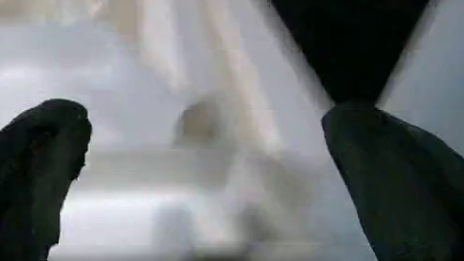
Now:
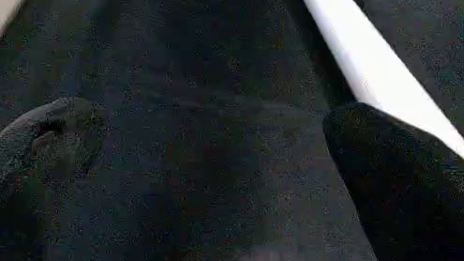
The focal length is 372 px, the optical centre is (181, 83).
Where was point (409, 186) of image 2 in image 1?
on the gripper
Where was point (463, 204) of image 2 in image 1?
on the gripper
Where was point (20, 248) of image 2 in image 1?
on the gripper
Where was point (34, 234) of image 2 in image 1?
on the gripper
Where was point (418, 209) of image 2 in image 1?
on the gripper
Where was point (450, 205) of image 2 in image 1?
on the gripper
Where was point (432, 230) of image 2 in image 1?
on the gripper
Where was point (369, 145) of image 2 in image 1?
on the gripper
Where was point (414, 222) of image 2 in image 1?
on the gripper
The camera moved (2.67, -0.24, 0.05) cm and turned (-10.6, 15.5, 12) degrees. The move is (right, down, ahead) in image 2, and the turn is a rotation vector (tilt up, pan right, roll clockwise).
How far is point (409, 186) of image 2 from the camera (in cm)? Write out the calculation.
Same point in image 1: it moves with the camera, so can't triangulate
Depth ≈ 7.1 cm
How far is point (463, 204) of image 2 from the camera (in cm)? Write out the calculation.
Same point in image 1: it moves with the camera, so can't triangulate
Depth ≈ 6.1 cm
